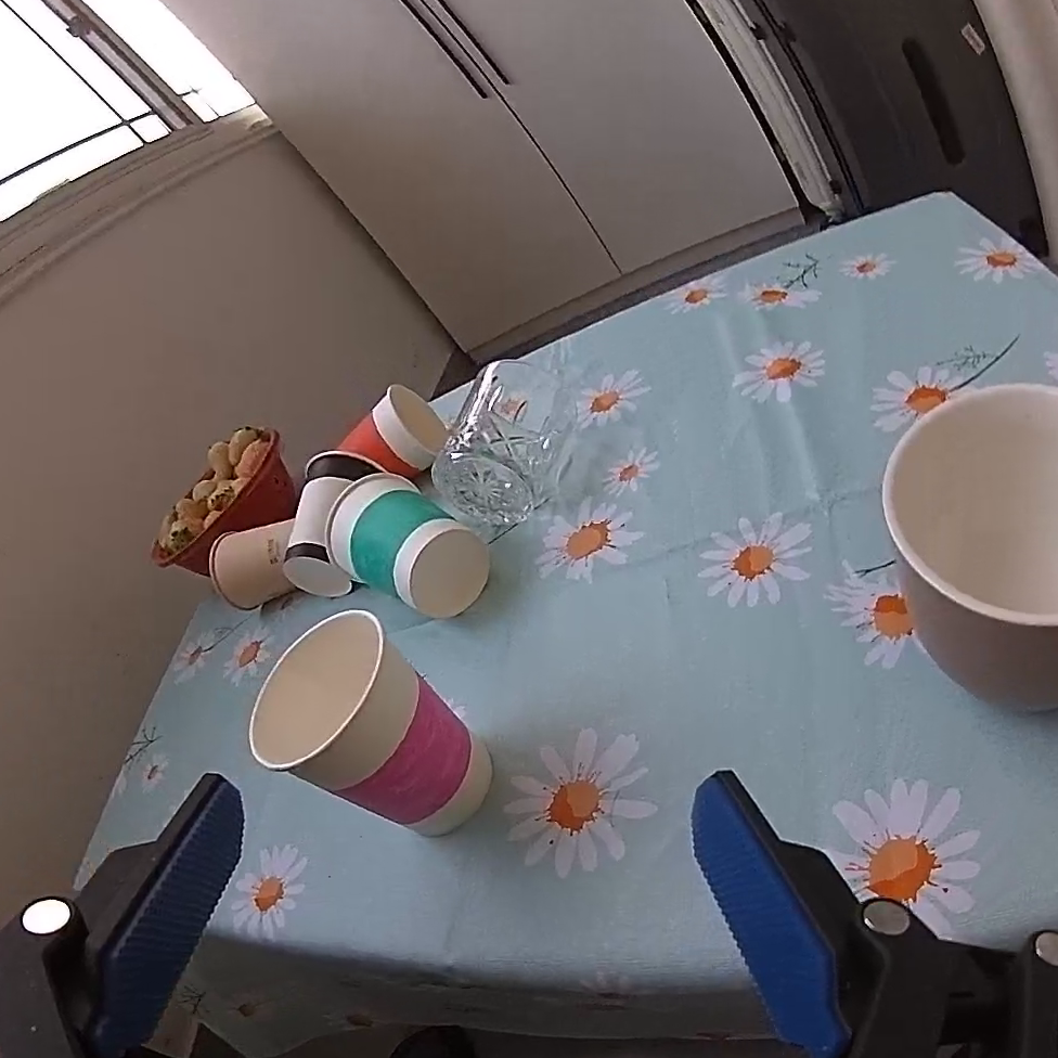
Measured from the camera, the closer of the teal-banded cup at pixel <389, 533> and the beige mug at pixel <1027, 504> is the beige mug.
To fit around the teal-banded cup at pixel <389, 533>, the fingers should spread 5.9 cm.
